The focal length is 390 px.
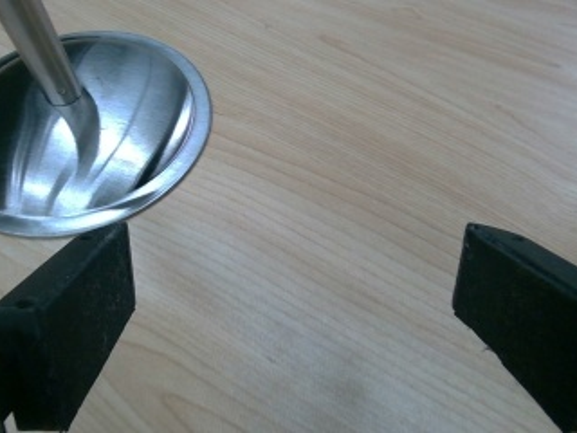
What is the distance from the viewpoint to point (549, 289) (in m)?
0.073

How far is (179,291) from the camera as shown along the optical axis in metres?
0.168

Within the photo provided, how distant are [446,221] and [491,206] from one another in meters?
0.026

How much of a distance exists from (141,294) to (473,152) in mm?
185

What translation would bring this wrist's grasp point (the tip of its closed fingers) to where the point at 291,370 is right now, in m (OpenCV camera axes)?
(0.000, 0.055, 0.043)

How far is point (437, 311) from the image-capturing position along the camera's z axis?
17.3 cm

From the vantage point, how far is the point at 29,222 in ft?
0.572

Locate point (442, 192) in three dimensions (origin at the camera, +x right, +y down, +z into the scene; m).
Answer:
(0.078, -0.012, 0.205)

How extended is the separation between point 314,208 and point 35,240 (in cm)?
13.2

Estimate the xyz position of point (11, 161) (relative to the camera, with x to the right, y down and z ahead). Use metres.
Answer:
(-0.141, -0.028, 0.189)

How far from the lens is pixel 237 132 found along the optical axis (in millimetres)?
214

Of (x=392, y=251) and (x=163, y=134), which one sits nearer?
(x=392, y=251)

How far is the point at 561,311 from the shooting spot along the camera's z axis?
0.071 m

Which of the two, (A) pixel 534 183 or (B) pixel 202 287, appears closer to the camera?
(B) pixel 202 287

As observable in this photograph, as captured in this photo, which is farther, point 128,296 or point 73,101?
point 73,101

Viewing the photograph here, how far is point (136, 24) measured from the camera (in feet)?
0.833

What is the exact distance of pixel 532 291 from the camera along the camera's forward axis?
0.077m

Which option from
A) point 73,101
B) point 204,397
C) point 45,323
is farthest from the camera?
point 73,101

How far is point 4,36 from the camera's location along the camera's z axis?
0.782 feet

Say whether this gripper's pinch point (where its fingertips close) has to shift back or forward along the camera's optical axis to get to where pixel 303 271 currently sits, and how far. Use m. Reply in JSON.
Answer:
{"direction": "forward", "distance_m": 0.064}

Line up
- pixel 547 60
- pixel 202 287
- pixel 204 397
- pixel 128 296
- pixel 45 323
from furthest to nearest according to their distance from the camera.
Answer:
pixel 547 60 > pixel 202 287 > pixel 204 397 > pixel 128 296 > pixel 45 323

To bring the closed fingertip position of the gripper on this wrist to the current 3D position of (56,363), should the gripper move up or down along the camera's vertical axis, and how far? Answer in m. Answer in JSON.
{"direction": "down", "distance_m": 0.018}

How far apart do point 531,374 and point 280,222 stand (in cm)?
12.4

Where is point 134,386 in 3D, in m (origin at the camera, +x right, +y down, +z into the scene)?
(-0.060, 0.066, 0.147)

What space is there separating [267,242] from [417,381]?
0.084m

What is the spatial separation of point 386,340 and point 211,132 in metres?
0.136

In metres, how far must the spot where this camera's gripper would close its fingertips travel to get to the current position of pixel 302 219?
0.078
